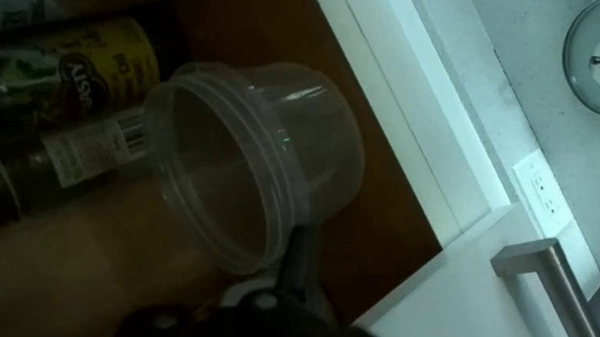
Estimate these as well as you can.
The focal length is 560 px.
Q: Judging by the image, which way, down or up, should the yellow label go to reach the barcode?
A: Down.
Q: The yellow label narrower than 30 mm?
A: No.
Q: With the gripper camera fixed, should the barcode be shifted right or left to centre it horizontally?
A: Right.
